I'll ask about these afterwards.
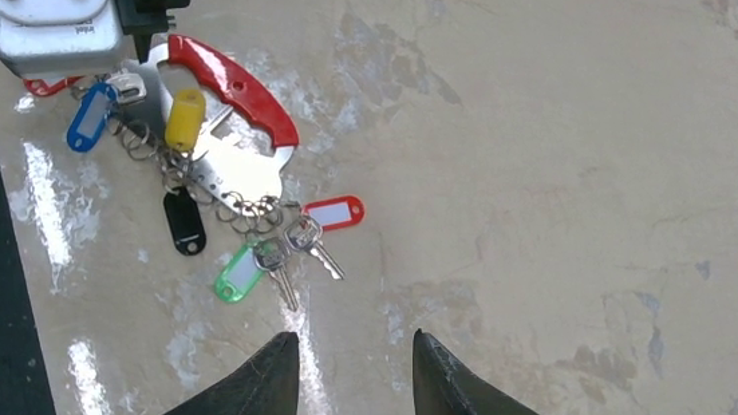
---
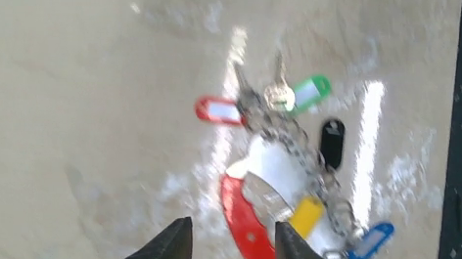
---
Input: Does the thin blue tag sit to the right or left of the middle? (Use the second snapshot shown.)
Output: right
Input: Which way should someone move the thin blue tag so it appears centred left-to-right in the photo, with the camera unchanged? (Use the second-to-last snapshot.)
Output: right
